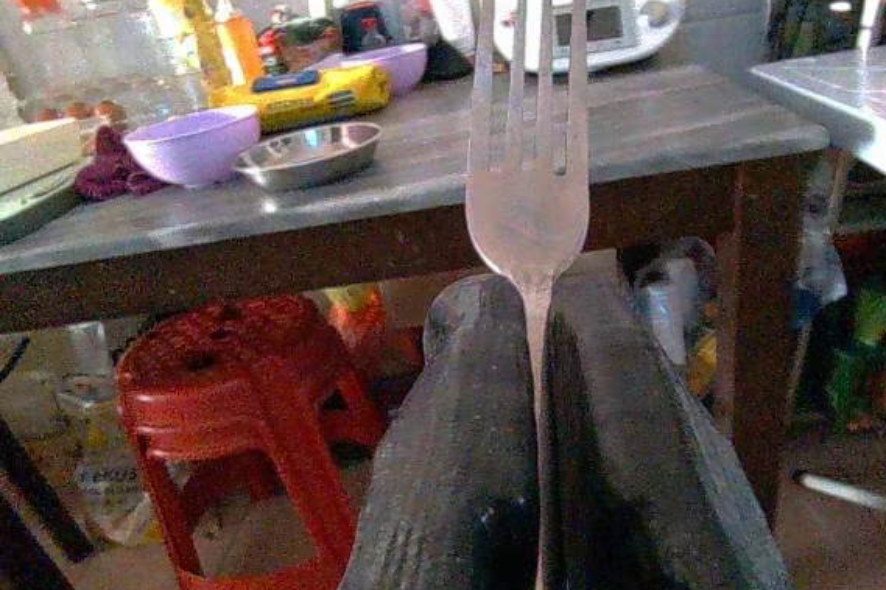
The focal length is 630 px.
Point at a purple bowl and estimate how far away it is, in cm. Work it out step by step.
Position in the image: (192, 151)
Edge pixels: (140, 165), (258, 133)
Size in pixels = √((258 - 140)² + (165 - 133)²) = 122 px
Actual size ≈ 12.4 cm
Distance = focal length · actual size / size in pixels = 630 · 12.4 / 122 = 64.0 cm
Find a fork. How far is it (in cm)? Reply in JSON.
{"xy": [527, 209], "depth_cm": 11.4}
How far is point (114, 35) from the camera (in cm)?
108.9
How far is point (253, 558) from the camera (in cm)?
110.2
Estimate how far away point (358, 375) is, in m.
1.072
